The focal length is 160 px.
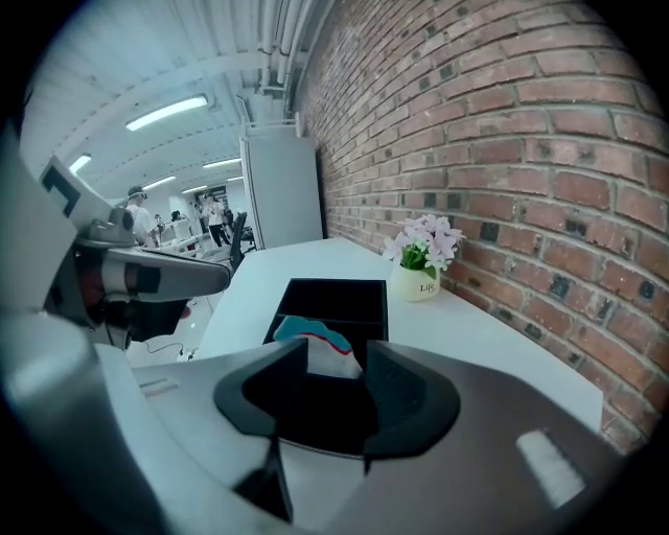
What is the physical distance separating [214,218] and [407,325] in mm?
3845

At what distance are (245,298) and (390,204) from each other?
1.887 ft

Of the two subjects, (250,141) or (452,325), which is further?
(250,141)

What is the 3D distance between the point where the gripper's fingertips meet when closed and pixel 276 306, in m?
0.303

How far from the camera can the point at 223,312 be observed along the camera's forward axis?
346 mm

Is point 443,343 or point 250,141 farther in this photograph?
point 250,141

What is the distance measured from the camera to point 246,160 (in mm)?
874

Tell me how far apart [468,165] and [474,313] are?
32.8 cm

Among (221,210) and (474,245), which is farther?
(221,210)

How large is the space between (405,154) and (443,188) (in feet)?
0.599

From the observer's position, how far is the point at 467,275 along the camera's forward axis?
0.322 metres

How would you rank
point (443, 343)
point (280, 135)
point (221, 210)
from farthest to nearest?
point (221, 210) > point (280, 135) > point (443, 343)

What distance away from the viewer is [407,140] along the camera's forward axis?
1.266ft

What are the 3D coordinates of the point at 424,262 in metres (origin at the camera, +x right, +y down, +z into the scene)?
(0.178, -0.002, 0.292)

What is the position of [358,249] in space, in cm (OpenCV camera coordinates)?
(10.4, -7.1, 74.9)

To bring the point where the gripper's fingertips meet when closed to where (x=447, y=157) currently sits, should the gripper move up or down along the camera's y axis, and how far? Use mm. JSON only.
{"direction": "up", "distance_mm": 314}

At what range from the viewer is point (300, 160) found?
3.318 feet

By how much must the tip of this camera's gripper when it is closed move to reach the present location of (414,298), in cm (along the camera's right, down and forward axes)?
(18.4, 2.5, 22.5)

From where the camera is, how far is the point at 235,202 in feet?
12.897

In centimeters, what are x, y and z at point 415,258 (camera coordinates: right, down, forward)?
(16.0, -1.1, 29.9)

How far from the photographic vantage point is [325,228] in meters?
1.381

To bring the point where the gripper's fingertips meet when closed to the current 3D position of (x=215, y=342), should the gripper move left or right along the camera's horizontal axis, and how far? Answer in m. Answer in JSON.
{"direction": "left", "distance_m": 0.239}

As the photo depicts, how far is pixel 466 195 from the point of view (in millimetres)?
282

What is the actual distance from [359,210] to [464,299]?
0.606 m

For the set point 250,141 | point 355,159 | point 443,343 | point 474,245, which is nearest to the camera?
point 443,343

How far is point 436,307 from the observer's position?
1.016ft

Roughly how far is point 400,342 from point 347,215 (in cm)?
78.8
